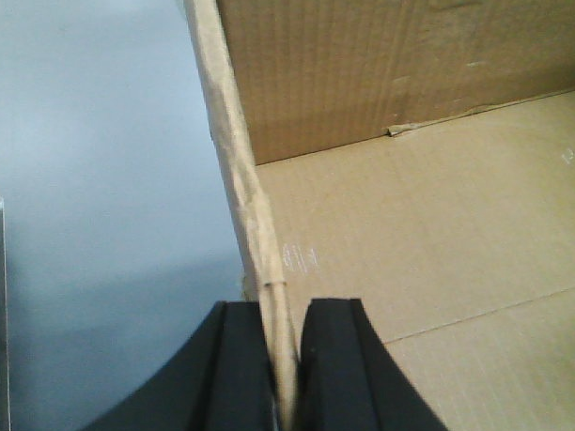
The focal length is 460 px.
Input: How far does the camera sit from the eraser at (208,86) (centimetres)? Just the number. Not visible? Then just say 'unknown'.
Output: unknown
Input: Distance of point (181,377) from the lens (centimetres)? Just the number.
Output: 7.7
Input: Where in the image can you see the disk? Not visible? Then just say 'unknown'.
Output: unknown
